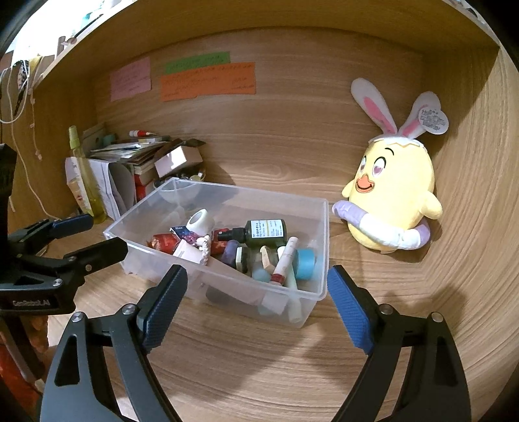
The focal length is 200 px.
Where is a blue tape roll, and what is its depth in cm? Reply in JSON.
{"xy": [305, 259], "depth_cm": 22.5}
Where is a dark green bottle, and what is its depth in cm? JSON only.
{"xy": [266, 230], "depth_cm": 26.3}
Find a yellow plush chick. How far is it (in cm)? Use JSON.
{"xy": [393, 188], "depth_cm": 20.9}
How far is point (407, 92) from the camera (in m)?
0.230
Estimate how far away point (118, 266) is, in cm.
25.3
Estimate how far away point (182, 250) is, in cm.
22.6
